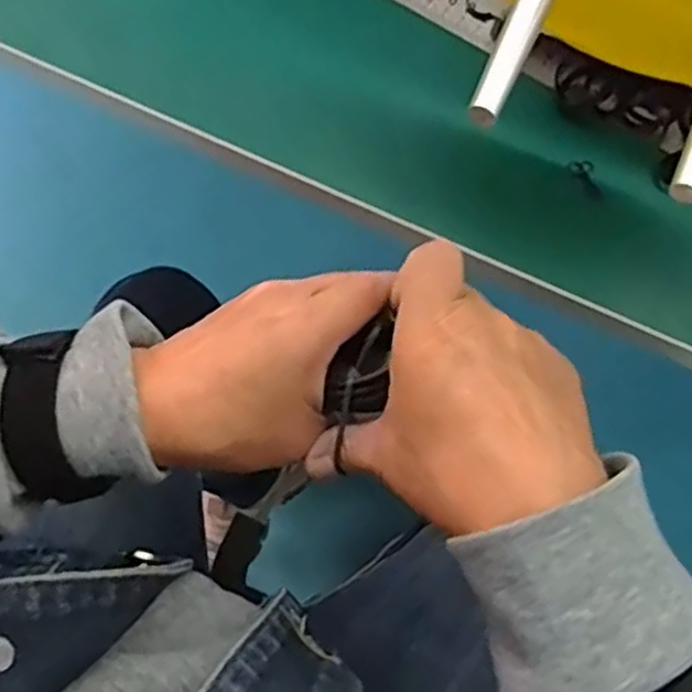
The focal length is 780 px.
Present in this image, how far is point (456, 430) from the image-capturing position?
249 millimetres

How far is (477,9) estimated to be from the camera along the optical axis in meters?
0.411

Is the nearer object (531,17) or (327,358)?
(531,17)

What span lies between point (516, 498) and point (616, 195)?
203mm

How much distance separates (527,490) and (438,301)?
7.1cm

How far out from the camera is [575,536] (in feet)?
0.746

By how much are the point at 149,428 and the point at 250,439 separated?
0.121 feet

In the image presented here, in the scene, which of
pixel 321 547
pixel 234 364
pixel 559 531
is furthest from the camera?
pixel 321 547

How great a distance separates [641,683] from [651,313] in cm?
19.5

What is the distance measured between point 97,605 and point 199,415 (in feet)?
0.241

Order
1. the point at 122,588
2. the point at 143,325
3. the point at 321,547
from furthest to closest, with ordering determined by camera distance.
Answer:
the point at 321,547 > the point at 143,325 > the point at 122,588

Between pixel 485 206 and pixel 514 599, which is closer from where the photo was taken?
pixel 514 599

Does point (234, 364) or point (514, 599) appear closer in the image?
point (514, 599)

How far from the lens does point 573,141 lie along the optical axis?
384 millimetres

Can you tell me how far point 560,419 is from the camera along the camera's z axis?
0.250 metres

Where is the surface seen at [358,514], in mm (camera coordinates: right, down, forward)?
(18, 228, 1056)

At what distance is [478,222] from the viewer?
0.377 metres

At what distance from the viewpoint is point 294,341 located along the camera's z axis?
0.941ft

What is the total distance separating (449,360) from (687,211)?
189 millimetres

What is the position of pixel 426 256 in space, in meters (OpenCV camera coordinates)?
(0.029, -0.032, 0.281)

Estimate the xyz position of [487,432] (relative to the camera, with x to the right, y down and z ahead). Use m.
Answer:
(0.045, 0.027, 0.245)

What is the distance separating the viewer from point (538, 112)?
38.6cm

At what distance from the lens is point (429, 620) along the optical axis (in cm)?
49.7
